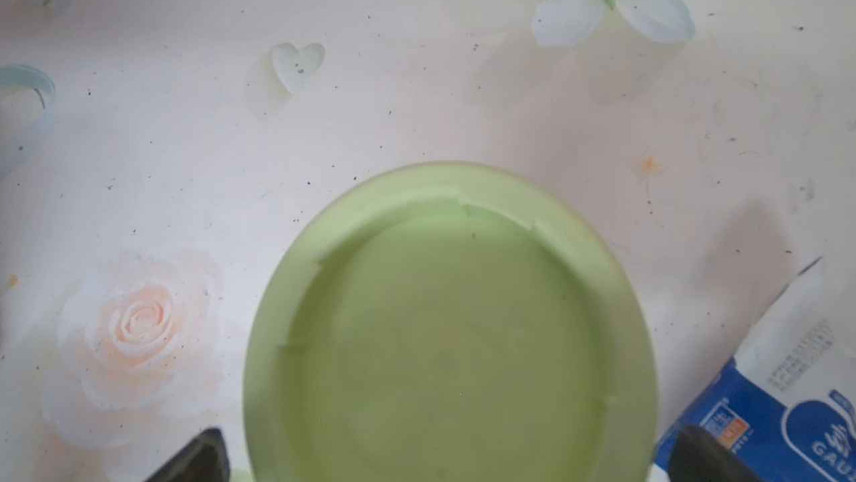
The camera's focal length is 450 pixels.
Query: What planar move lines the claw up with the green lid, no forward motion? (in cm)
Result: left 0.1 cm and up 1.4 cm
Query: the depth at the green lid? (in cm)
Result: approximately 9.1 cm
